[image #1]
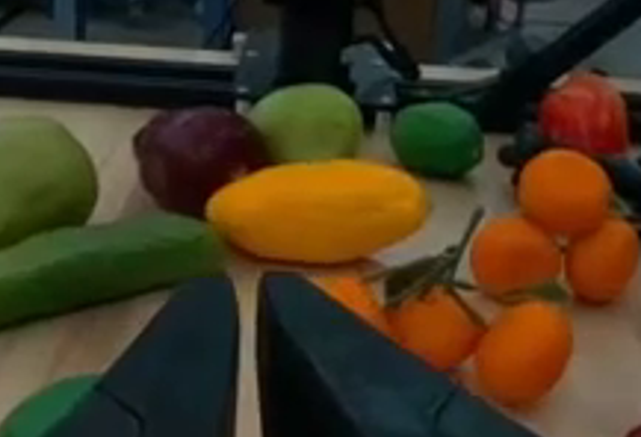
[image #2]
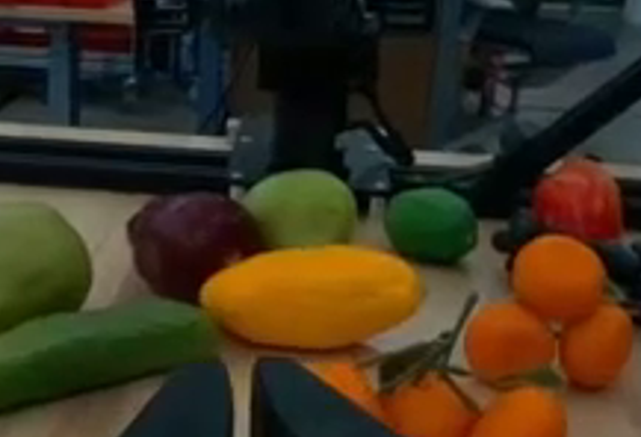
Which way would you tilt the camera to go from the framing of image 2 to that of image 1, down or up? down
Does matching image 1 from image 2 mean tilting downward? yes
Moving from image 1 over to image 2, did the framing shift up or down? up
